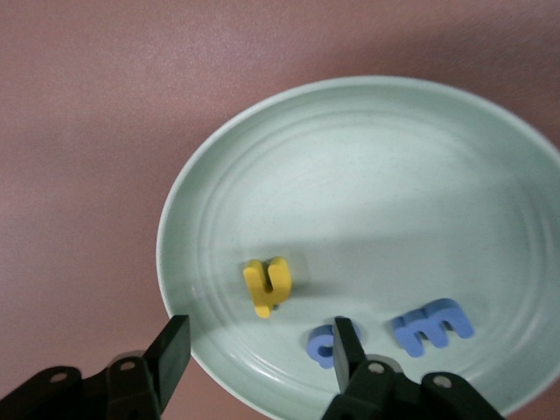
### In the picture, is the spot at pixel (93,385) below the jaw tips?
yes

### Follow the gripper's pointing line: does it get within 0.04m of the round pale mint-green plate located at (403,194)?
no

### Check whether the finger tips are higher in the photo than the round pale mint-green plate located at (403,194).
no

